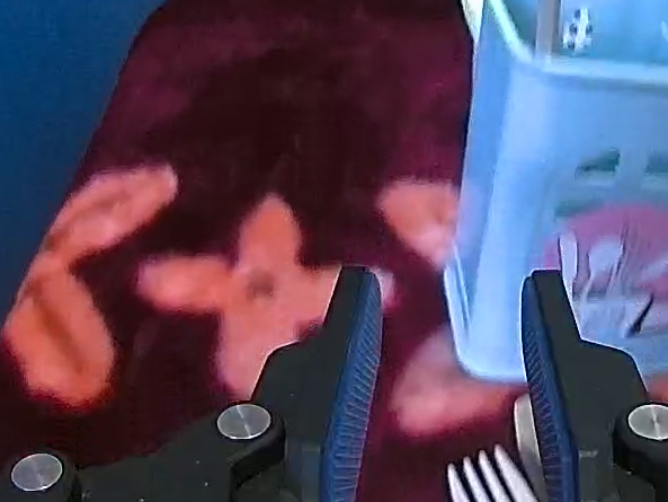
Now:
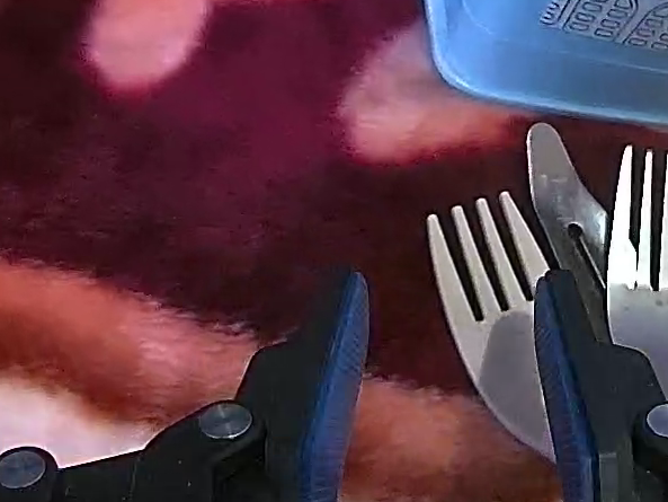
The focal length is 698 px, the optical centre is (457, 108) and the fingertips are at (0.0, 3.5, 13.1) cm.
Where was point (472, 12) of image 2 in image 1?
[473, 326]
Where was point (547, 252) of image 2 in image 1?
[528, 481]
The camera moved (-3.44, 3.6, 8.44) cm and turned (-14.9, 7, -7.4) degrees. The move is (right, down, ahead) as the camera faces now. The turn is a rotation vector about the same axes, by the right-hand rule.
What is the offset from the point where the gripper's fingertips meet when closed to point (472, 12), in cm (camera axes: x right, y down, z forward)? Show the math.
Match in image 1: (473, 326)
Lens distortion: too large to triangulate
Depth ≈ 17.0 cm
Right of the camera = (x - centre x) * depth / focal length = (472 - 457) * 17.0 / 698 = 0.4 cm
Down from the camera = (y - centre y) * depth / focal length = (12 - 108) * 17.0 / 698 = -2.3 cm
Offset = (right, down, depth) - fingertips = (0.4, -2.3, 17.0) - (0.0, 3.5, 13.1) = (0.4, -5.8, 3.9) cm
Between the fingers? no
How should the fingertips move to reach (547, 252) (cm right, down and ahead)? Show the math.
Match in image 1: (528, 481)
Lens distortion: large, but it mostly cancels out here
Corrected for the turn = (528, 481) rotated by (14.9, -7, 7.4) degrees = (407, 272)
Parallax in x = 407 - 547 = -140 px
Pixels from centre = 407 - 457 = -50 px
Depth = (focal length * move right - pixels from centre * move ahead) / parallax = (698 * (-3.44) - (-50) * 8.44) / (-140) = (-2401.12 - (-422)) / (-140) = -1979.12 / (-140) = 14.1 cm
Right of the camera = (x - centre x) * depth / focal length = (547 - 457) * 14.1 / 698 = 1.8 cm
Down from the camera = (y - centre y) * depth / focal length = (252 - 108) * 14.1 / 698 = 2.9 cm
Offset = (right, down, depth) - fingertips = (1.8, 2.9, 14.1) - (0.0, 3.5, 13.1) = (1.8, -0.6, 1.0) cm
Between the fingers? maybe
